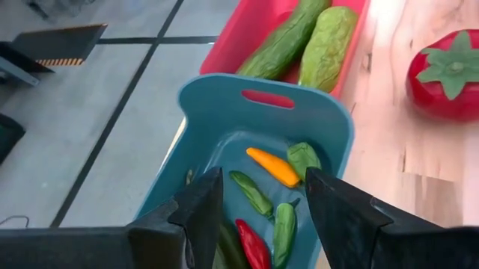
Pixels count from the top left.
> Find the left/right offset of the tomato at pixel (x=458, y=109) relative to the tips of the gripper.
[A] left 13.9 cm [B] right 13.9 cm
[B] right 13.9 cm
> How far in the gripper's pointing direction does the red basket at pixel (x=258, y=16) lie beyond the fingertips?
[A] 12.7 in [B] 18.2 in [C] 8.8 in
[C] 8.8 in
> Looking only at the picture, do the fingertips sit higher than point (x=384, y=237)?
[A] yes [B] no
[A] yes
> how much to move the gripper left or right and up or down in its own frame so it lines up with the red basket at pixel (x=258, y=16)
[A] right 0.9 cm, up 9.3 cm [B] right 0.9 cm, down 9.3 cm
[A] right 0.9 cm, up 9.3 cm
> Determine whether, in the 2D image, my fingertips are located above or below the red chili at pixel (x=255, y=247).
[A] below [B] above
[B] above
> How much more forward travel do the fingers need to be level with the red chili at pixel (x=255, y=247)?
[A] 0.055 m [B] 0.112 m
[A] 0.055 m
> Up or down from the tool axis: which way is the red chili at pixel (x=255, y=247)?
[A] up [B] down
[B] down
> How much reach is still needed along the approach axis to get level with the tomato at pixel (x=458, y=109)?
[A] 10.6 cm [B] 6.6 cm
[B] 6.6 cm
